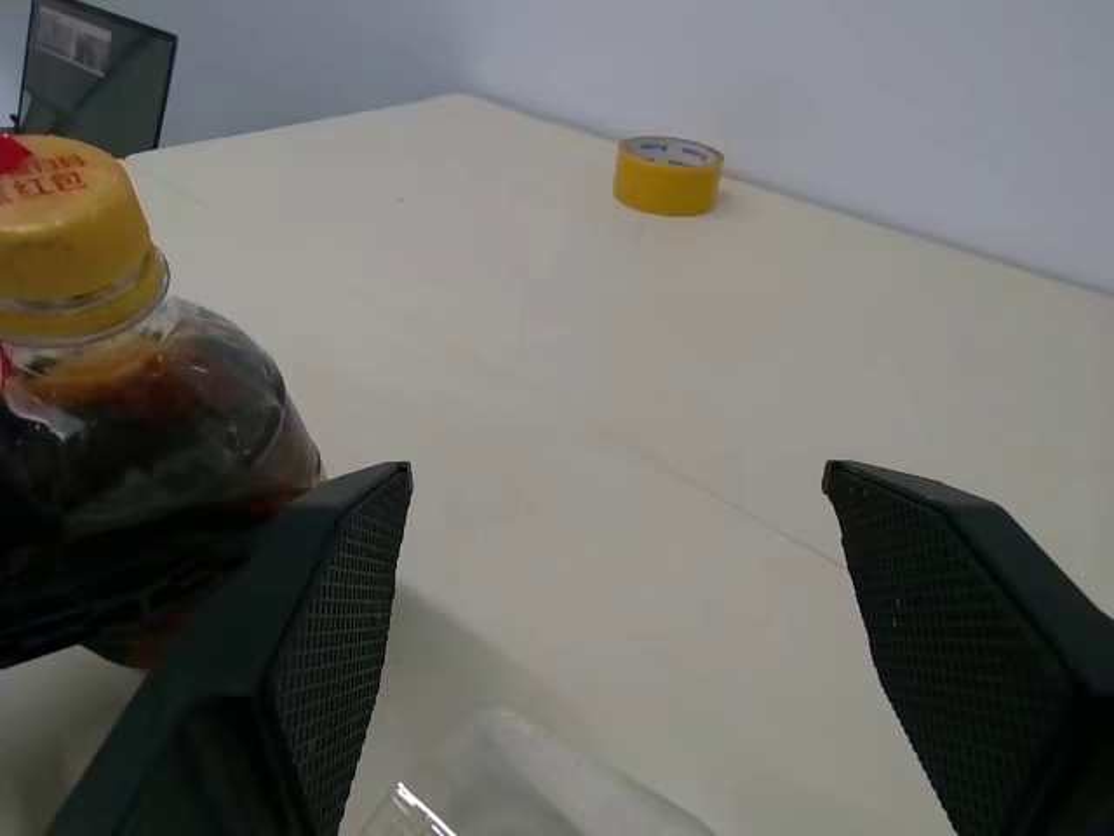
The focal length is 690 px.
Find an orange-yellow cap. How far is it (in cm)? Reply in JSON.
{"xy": [75, 235], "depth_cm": 10.2}
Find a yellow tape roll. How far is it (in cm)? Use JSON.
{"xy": [667, 175], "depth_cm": 51.8}
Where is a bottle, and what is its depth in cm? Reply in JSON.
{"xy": [157, 443], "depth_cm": 12.9}
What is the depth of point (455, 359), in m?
0.357
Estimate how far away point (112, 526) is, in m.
0.130
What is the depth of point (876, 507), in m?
0.089
